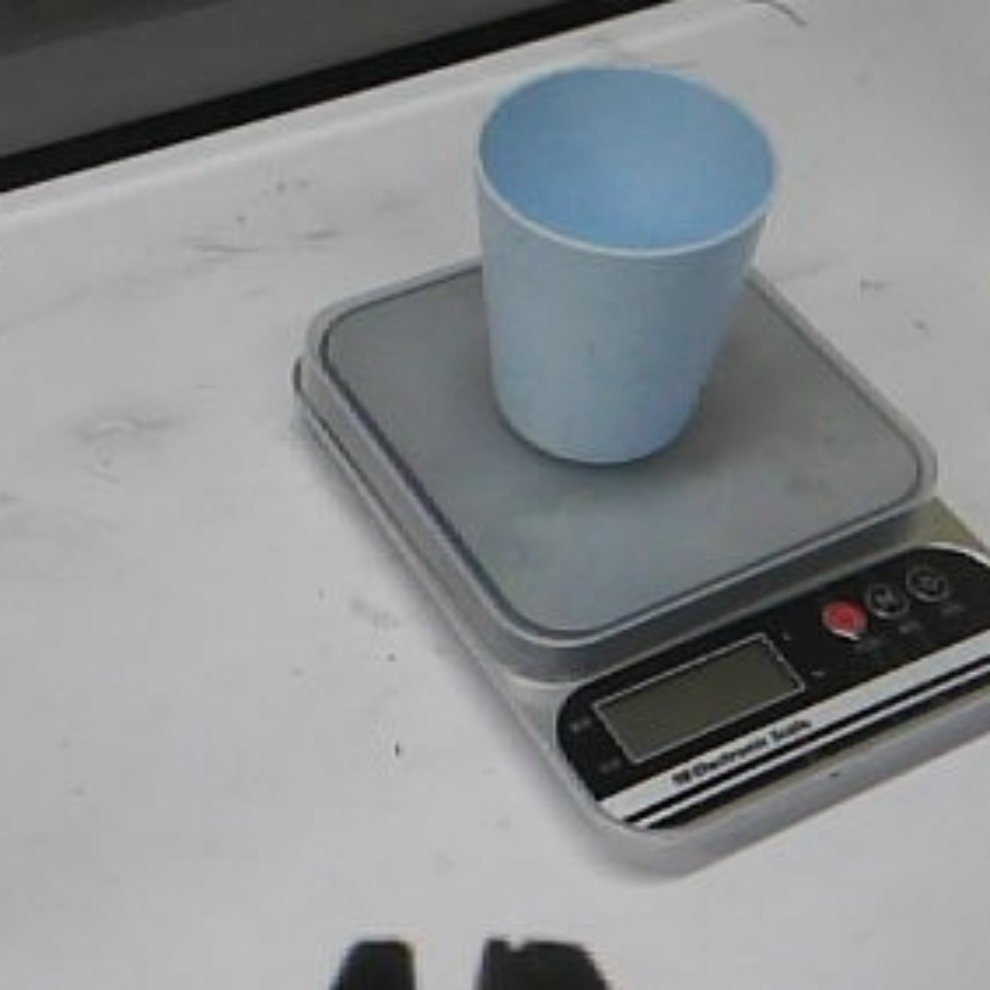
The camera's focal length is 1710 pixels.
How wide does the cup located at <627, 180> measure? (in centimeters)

6.4

